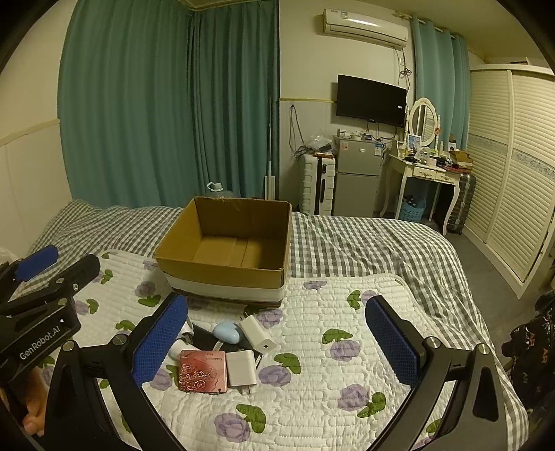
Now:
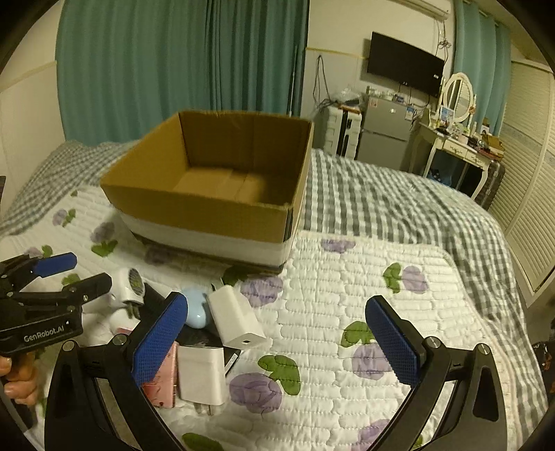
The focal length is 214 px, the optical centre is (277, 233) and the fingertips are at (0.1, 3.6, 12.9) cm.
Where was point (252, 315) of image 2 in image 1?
[267, 332]
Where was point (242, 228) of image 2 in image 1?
[253, 282]
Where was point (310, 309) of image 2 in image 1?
[301, 325]
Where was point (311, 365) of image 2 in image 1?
[306, 356]
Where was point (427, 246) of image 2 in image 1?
[382, 274]
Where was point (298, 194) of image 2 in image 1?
[286, 255]
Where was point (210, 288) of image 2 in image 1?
[238, 319]
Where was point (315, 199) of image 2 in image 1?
[297, 255]
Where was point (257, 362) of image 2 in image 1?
[273, 359]
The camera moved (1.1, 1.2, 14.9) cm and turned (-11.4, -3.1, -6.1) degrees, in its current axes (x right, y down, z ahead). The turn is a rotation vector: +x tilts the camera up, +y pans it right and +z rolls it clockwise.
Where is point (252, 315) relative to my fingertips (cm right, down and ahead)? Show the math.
Same point in image 1: (267, 332)
Lens distortion: too large to triangulate
Depth ~ 19.7 cm
Right of the camera ~ -2.4 cm
Down from the camera ~ 8.0 cm
From the fingertips = (right, down, depth) - fingertips = (-2.4, 8.0, 19.7) - (0.1, 3.6, 12.9) = (-2.5, 4.4, 6.8) cm
Would the fingertips close on that exact spot? no
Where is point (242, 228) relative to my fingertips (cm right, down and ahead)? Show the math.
Same point in image 1: (253, 282)
Lens distortion: too large to triangulate
Depth ~ 18.1 cm
Right of the camera = (x - centre x) * depth / focal length = (242 - 277) * 18.1 / 214 = -3.0 cm
Down from the camera = (y - centre y) * depth / focal length = (228 - 233) * 18.1 / 214 = -0.4 cm
From the fingertips = (right, down, depth) - fingertips = (-3.0, -0.4, 18.1) - (0.1, 3.6, 12.9) = (-3.1, -4.0, 5.2) cm
Would the fingertips close on that exact spot? no
